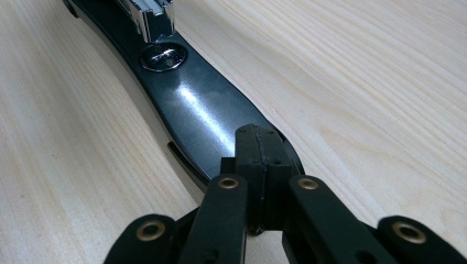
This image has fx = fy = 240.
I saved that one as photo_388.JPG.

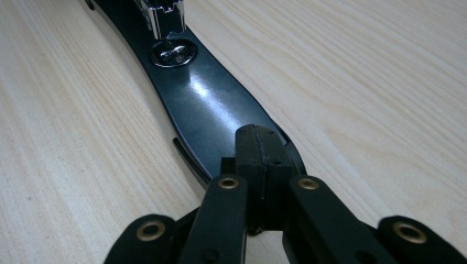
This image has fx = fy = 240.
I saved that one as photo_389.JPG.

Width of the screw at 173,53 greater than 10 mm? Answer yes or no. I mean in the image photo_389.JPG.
yes

